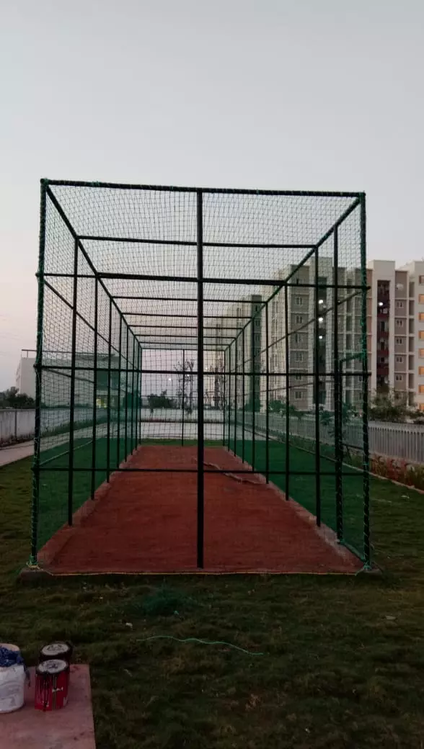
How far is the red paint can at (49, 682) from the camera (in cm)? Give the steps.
Edges: (52, 659), (51, 711)
Actual size ≈ 25.1 cm
Apparent size = √((52 − 51)² + (711 − 659)²) = 52 px
Focal length ≈ 540 px
Distance = focal length × actual size ÷ apparent size = 540 × 25.1 ÷ 52 = 260.7 cm
